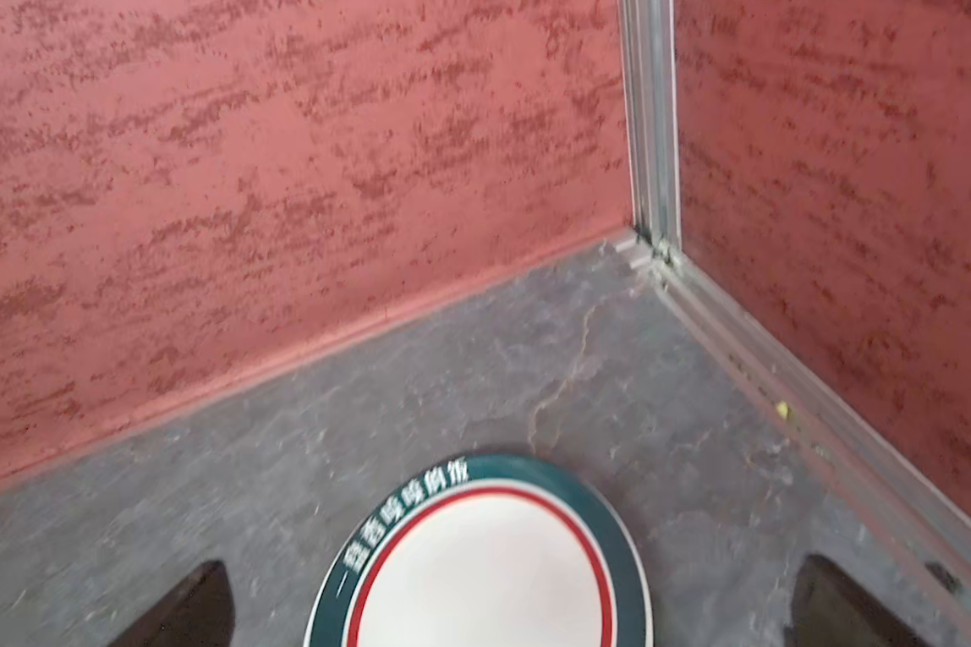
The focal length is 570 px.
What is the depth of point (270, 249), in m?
0.470
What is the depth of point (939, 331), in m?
0.314
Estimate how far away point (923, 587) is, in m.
0.276
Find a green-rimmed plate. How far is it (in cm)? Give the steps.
Position in the image: (481, 625)
Opposite edges: (309, 622), (650, 622)
Size in pixels = 650 - 309 = 341 px
True size: about 18.2 cm
Depth = focal length * true size / size in pixels = 570 * 18.2 / 341 = 30.4 cm
